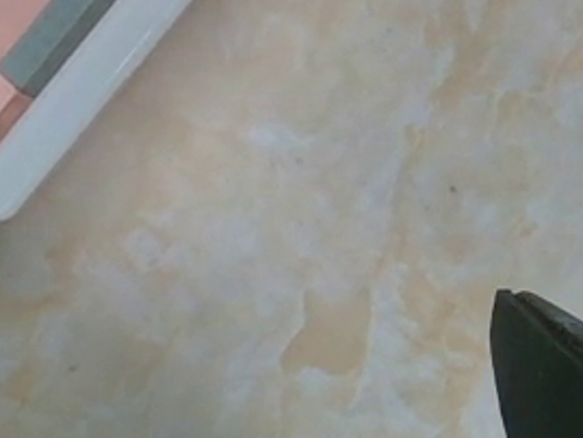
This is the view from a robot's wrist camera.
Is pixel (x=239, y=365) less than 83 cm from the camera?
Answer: yep
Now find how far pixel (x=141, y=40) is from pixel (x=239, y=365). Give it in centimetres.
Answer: approximately 14.1 cm
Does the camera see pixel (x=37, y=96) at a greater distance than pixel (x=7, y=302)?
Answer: nope
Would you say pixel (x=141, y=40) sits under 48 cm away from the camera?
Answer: yep
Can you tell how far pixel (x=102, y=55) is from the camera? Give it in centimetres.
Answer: approximately 26.0 cm
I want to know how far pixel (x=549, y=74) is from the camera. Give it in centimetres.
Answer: approximately 34.3 cm
